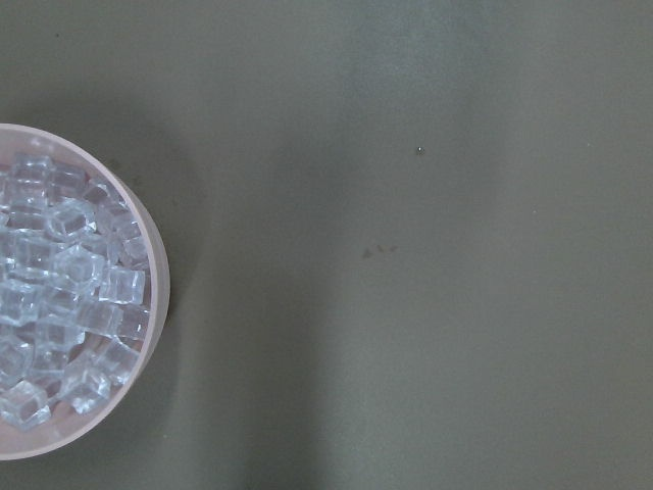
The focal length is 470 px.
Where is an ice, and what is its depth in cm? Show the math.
Pixel: (23, 403)
Edge pixels: (13, 388), (36, 424)
Apparent size = sqrt((36 - 13)**2 + (424 - 388)**2) = 43 px
True size ~ 2.8 cm
Distance = focal length * true size / apparent size = 470 * 2.8 / 43 = 30.6 cm
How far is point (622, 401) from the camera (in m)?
0.352
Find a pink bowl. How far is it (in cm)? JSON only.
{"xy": [66, 426], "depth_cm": 30.0}
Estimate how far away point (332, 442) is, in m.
0.361
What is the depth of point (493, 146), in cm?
35.8
